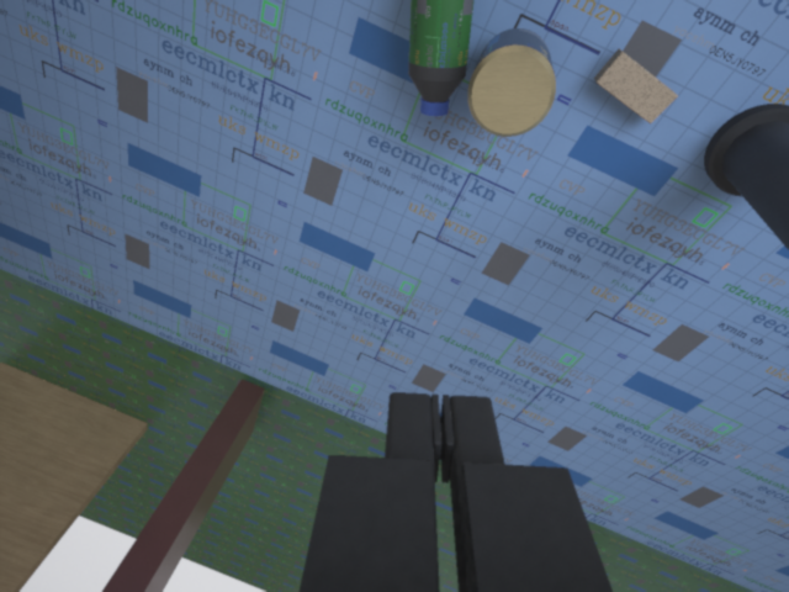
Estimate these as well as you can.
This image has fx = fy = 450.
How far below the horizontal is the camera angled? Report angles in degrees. 50
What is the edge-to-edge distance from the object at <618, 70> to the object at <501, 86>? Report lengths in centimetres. 4.4
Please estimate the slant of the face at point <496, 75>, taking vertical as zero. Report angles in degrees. 90
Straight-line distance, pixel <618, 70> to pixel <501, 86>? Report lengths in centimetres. 13.9
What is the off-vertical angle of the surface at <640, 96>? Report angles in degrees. 90
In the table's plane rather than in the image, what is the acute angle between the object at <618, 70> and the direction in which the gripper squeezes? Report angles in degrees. 29
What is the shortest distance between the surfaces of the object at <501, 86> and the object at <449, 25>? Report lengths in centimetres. 0.9
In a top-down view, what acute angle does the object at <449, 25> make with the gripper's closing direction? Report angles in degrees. 90
